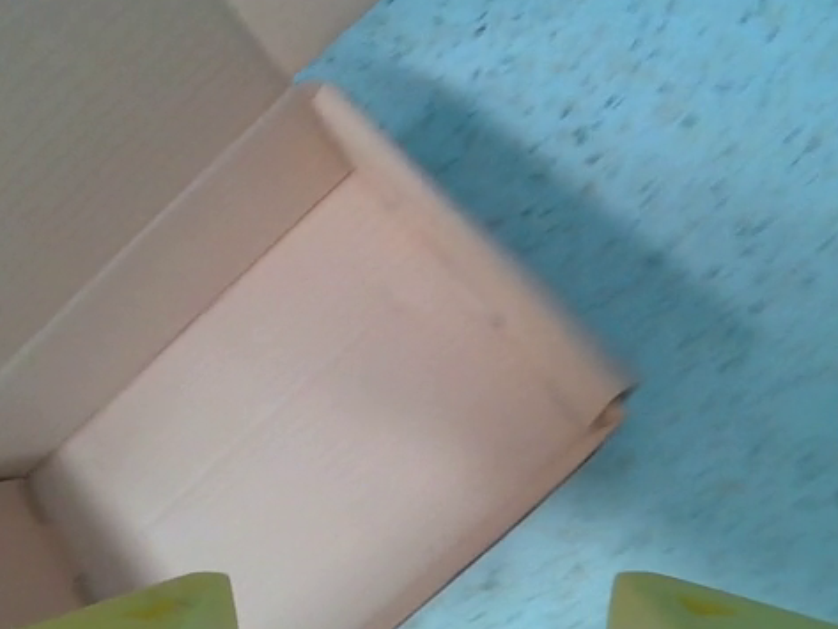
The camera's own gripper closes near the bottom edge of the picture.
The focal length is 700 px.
<question>Robot, how far forward along the tool axis is the paper box located at x=284, y=431 from your fingertips?
Options: 15.2 cm | 37.5 cm | 9.7 cm | 23.9 cm</question>
<answer>9.7 cm</answer>
<question>Is the pointing axis of your fingers within 3.9 cm of the paper box located at x=284, y=431?
Options: Yes | No</question>
<answer>No</answer>
